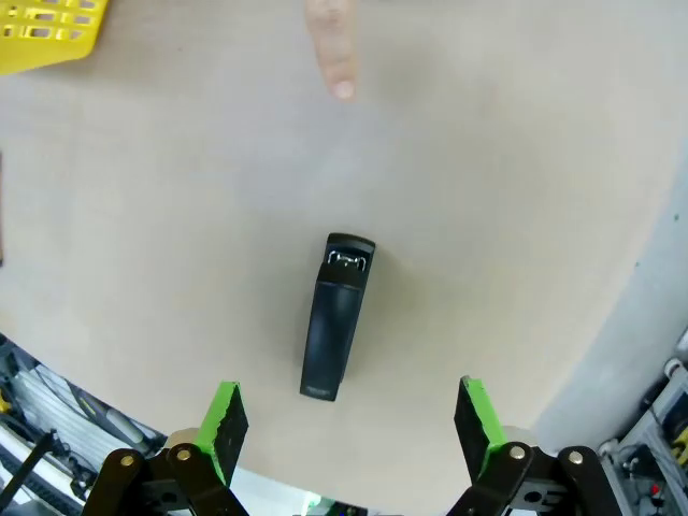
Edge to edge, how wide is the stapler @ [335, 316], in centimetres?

2.9

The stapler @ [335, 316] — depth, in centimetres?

22.6

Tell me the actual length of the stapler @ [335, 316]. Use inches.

4.7

